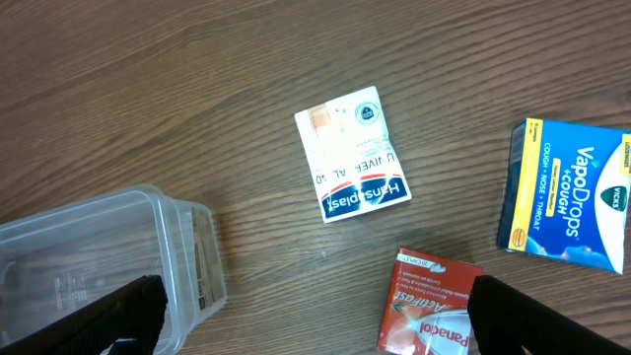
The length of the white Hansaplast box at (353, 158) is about 0.11 m.
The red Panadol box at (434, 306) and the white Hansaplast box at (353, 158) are 0.14 m apart.
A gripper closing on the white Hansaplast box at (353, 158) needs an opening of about 0.07 m.
